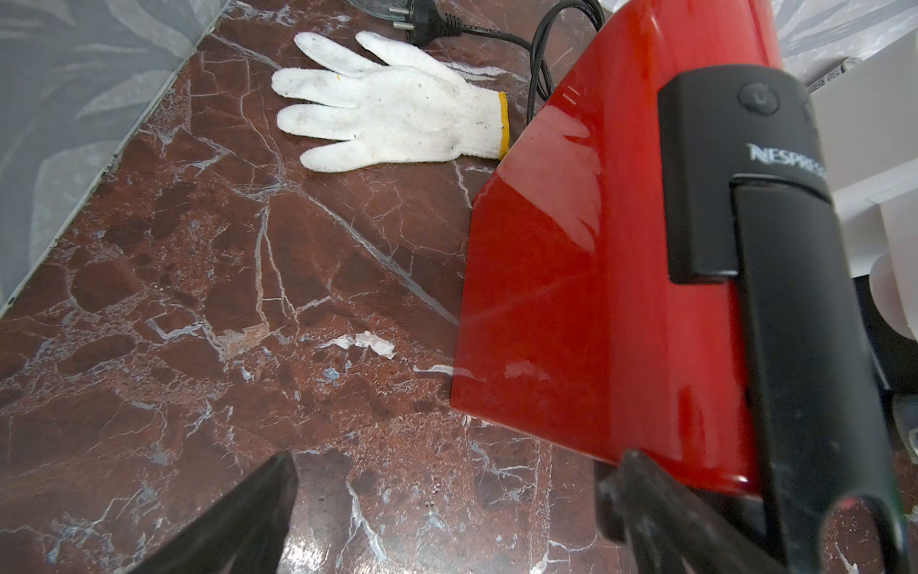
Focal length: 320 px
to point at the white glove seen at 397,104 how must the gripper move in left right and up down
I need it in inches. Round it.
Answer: left: 2 inches and up: 4 inches
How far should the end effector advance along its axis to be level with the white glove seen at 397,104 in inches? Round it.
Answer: 11 inches
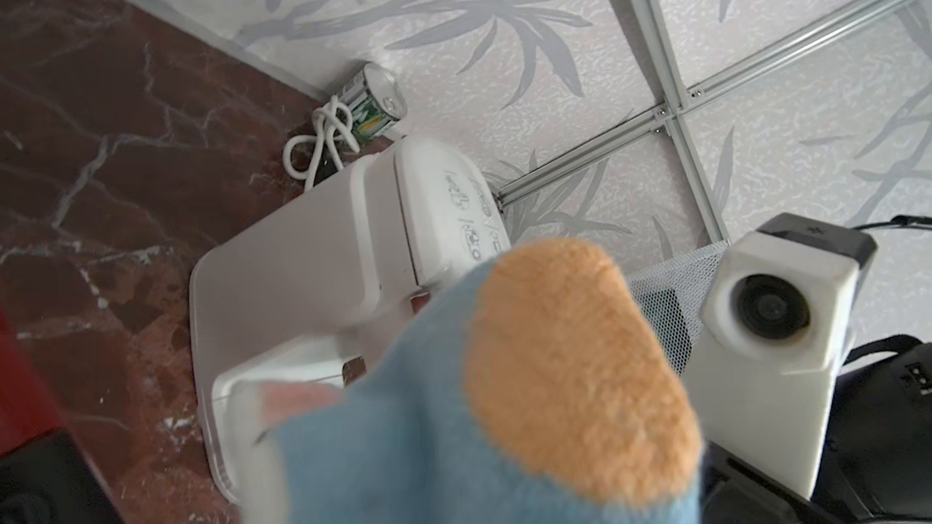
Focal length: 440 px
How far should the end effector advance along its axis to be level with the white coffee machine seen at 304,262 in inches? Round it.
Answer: 8 inches
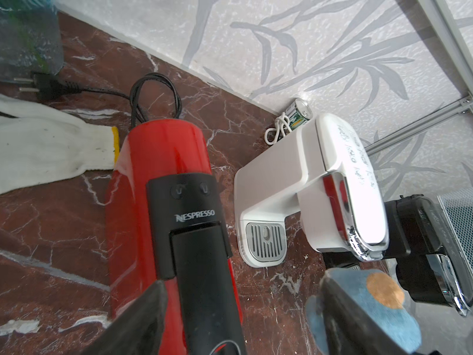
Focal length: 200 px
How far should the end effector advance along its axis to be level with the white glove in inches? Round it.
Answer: 7 inches
